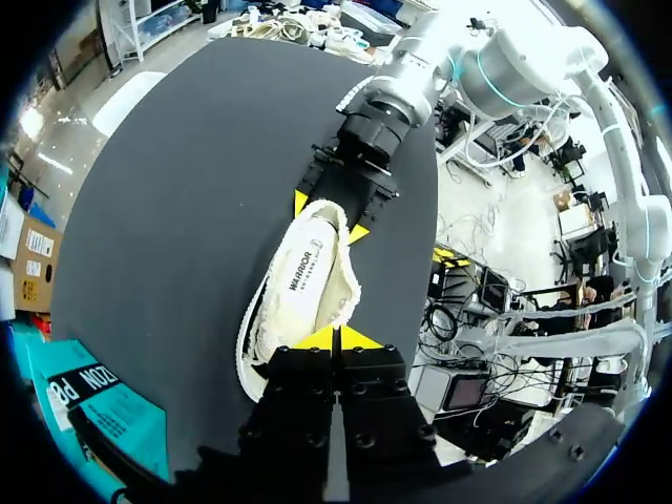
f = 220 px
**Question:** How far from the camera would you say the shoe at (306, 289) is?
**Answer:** Roughly 25.5 centimeters.

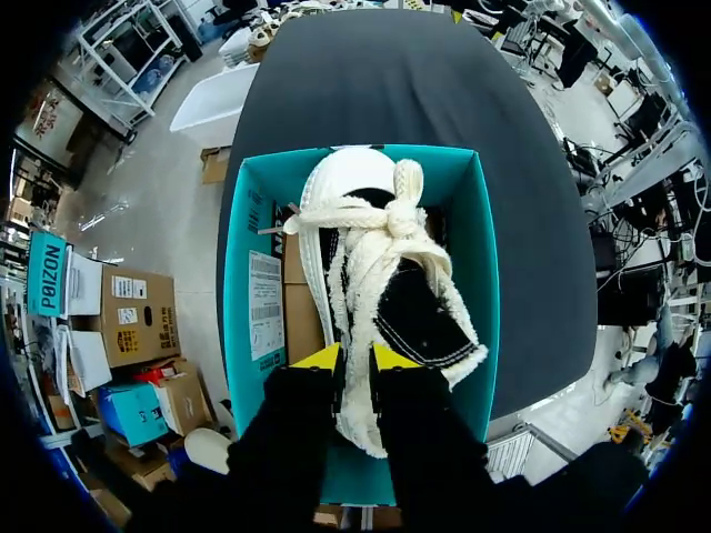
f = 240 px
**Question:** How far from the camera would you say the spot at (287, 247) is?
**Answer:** Roughly 31.8 centimeters.

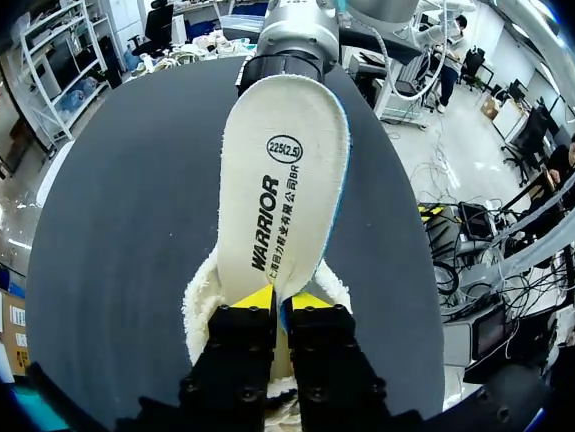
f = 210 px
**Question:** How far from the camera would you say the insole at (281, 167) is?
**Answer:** Roughly 8.5 centimeters.

